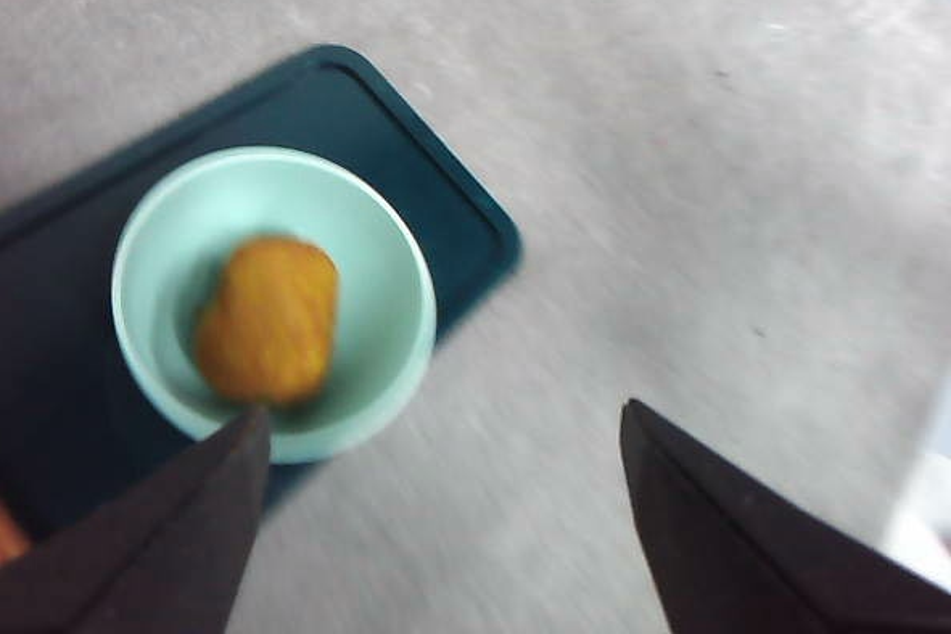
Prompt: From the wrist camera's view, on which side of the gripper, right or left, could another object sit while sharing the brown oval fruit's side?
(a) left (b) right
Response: (a)

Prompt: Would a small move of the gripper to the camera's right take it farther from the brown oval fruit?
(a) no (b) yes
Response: (b)

